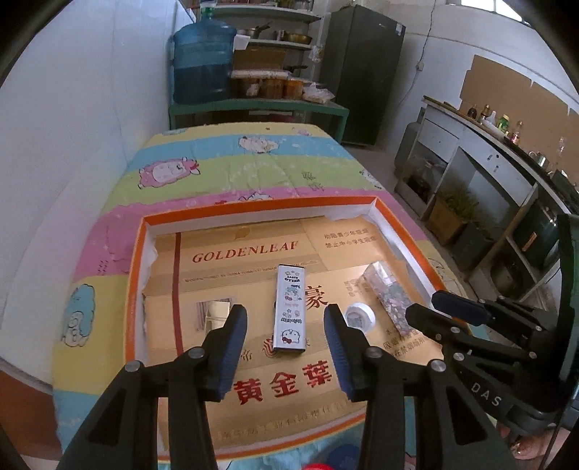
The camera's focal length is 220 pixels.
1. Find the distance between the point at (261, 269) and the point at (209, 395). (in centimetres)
15.7
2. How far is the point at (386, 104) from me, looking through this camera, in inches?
65.7
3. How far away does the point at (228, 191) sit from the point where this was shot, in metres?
0.303
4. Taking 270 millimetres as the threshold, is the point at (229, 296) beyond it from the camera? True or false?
false
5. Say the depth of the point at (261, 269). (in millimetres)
216
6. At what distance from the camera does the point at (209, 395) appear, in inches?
2.5
